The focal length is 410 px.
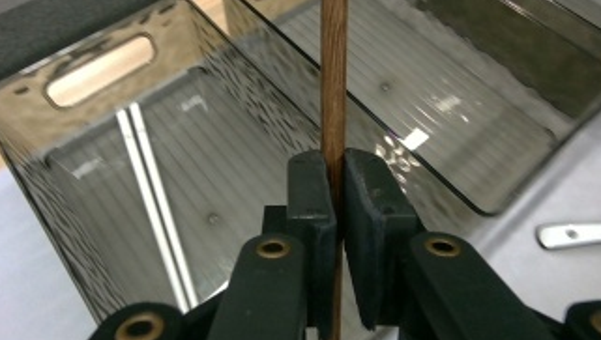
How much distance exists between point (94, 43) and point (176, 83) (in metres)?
0.081

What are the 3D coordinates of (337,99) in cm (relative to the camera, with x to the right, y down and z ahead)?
(0.8, -1.6, 8.9)

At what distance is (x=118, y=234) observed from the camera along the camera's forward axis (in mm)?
287

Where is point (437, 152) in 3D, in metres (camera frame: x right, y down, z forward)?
(0.108, -0.014, 0.322)

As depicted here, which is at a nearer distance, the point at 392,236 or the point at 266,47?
the point at 392,236

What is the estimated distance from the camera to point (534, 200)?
12.08 inches

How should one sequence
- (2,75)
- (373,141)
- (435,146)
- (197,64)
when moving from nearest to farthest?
1. (373,141)
2. (435,146)
3. (197,64)
4. (2,75)

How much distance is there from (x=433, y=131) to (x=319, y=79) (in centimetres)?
11.6

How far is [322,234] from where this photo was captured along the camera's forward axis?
72mm

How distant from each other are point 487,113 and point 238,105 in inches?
8.24

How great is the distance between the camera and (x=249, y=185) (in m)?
0.305

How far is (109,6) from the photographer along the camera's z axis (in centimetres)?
131.2

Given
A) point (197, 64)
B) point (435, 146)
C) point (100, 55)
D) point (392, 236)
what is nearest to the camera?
point (392, 236)

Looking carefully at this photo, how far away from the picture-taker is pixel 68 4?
130.8 cm

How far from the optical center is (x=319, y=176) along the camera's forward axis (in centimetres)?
8.6

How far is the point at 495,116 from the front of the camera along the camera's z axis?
0.339 meters

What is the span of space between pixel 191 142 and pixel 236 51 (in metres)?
0.088

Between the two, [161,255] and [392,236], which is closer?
[392,236]

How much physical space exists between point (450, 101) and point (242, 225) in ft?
0.664

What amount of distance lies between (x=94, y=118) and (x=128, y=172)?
57mm

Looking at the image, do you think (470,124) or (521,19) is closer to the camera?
(521,19)

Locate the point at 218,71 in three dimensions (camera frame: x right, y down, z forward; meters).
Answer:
(-0.068, -0.082, 0.334)

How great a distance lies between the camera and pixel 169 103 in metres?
0.337
